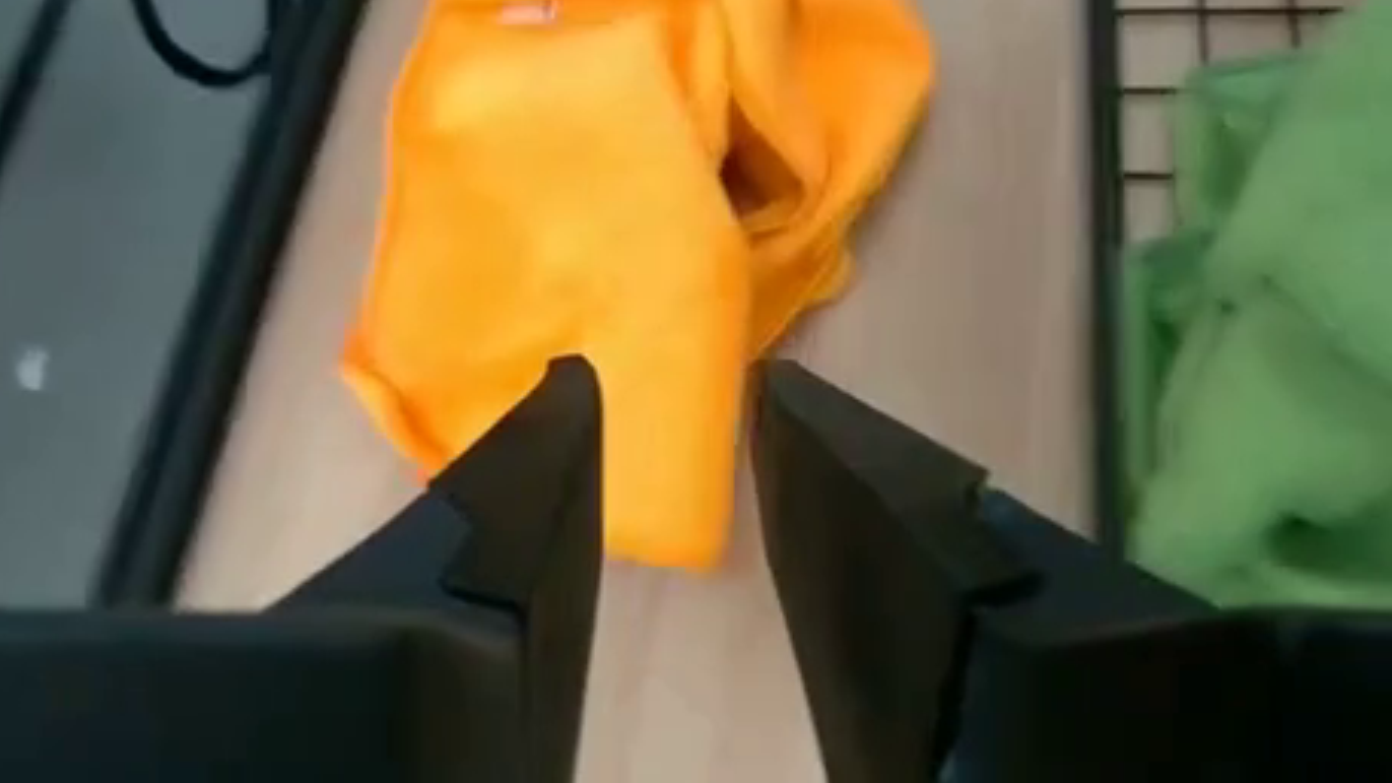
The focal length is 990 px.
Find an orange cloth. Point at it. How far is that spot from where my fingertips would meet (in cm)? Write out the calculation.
Where the fingertips would meet: at (688, 420), depth ~ 11.0 cm
Orange cloth: at (659, 102), depth ~ 28.3 cm
Ahead = object depth - fingertip depth = 28.3 - 11.0 = 17.3 cm
Right of the fingertips ~ 0.8 cm
Down from the fingertips ~ -6.1 cm
Total distance = sqrt(ahead**2 + right**2 + down**2) = sqrt(17.3**2 + 0.8**2 + (-6.1)**2) = 18.4 cm
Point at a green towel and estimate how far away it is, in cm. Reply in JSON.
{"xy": [1341, 309], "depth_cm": 18.5}
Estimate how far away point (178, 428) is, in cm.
32.8
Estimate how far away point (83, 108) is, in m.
1.592
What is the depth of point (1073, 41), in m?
0.311
